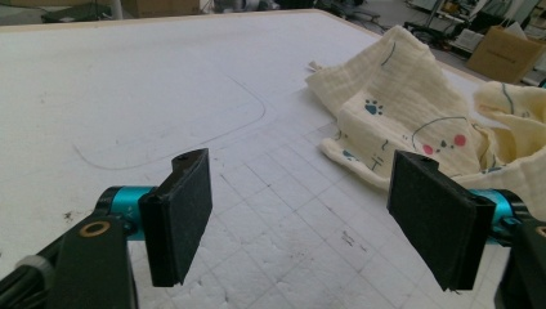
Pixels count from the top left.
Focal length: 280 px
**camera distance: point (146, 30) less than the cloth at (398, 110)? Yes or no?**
No

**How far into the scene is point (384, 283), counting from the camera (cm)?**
14.3 cm

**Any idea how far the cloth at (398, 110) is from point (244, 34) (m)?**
0.248 m

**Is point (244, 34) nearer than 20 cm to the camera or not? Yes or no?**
No

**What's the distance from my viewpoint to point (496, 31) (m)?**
2.356 m

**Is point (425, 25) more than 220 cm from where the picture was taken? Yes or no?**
Yes

